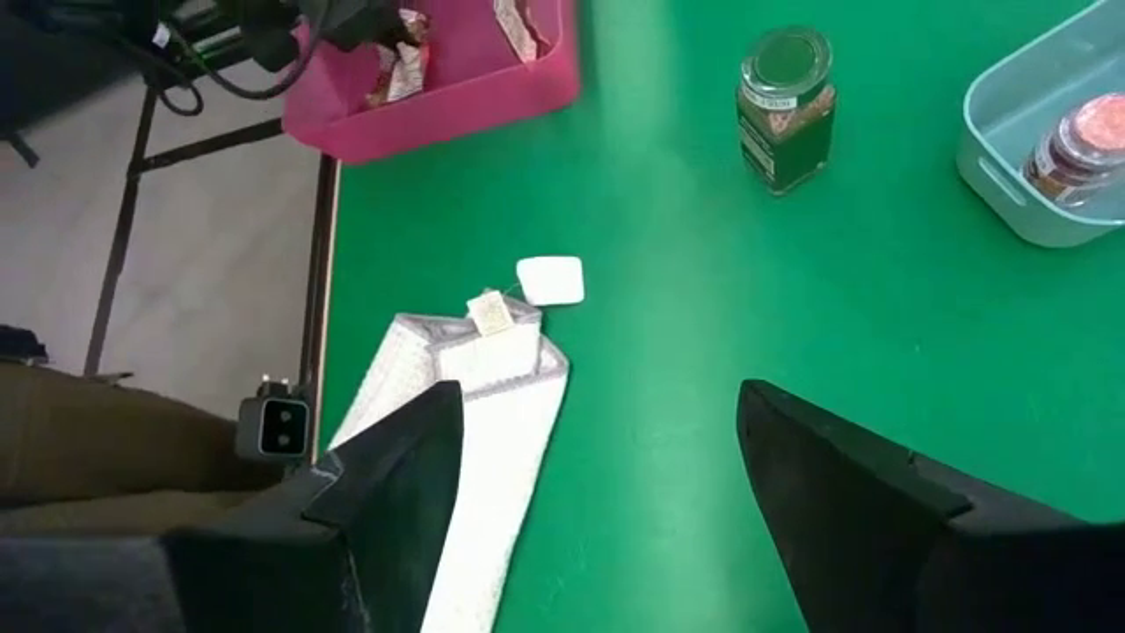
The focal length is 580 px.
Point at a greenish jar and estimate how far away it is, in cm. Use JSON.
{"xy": [786, 90], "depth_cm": 29.2}
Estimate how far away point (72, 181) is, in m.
2.170
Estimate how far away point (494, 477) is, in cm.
39.1
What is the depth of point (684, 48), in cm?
44.8
